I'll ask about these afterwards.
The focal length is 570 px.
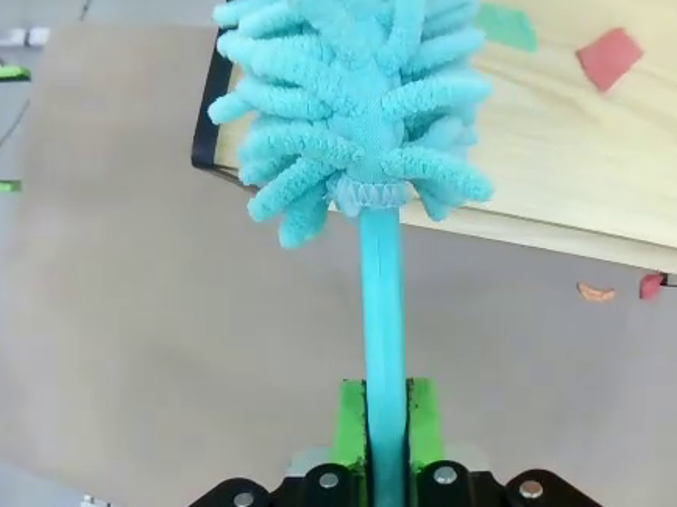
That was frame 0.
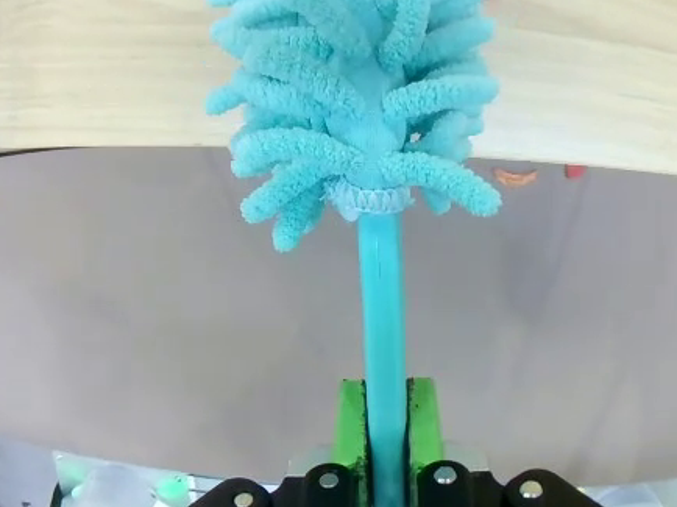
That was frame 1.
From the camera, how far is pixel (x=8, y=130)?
Roughly 21.5 centimeters from the viewpoint.
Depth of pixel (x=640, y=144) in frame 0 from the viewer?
Depth: 24.4 centimeters.
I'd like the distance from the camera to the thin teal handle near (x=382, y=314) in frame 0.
Roughly 12.4 centimeters.
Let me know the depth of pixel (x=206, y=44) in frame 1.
Depth: 20.3 centimeters.
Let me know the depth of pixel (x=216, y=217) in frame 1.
56.9 centimeters or so.
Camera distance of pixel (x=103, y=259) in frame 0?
Its depth is about 63.0 centimeters.
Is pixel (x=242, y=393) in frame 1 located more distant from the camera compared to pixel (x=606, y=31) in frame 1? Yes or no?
yes
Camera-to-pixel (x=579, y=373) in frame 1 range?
Approximately 58.7 centimeters.
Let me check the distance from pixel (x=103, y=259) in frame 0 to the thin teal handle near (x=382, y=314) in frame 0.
Somewhere around 58.2 centimeters.
